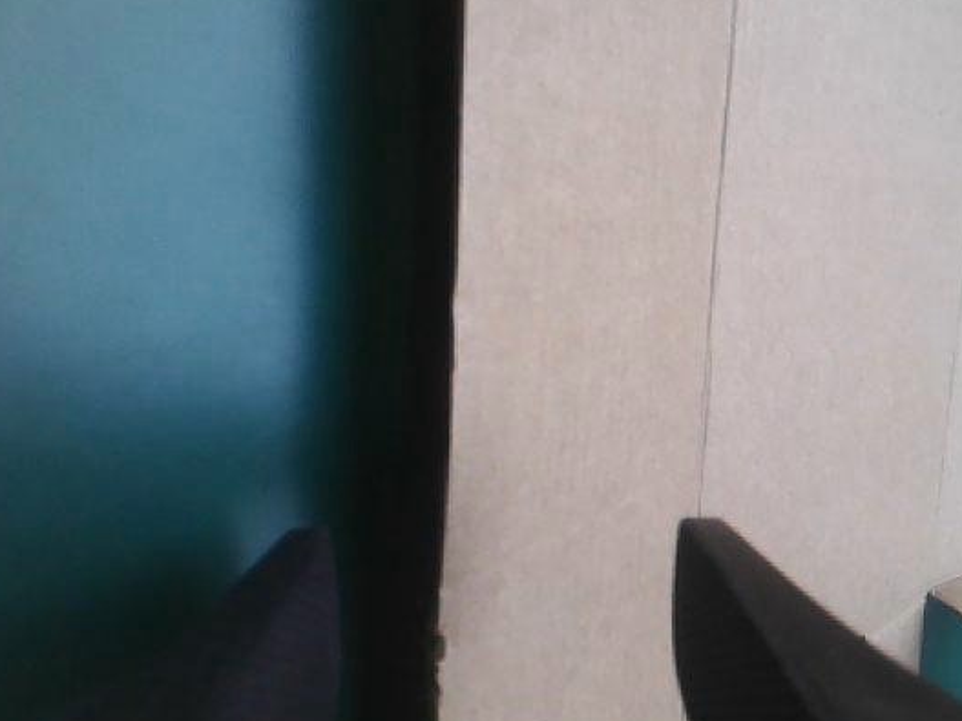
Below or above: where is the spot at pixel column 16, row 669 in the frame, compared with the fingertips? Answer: below
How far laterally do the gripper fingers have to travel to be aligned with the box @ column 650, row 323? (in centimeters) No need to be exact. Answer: right: 3
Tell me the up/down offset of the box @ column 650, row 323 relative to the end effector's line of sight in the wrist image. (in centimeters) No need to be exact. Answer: up: 1
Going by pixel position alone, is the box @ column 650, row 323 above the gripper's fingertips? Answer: yes
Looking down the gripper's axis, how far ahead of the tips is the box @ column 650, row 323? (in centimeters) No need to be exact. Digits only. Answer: 8
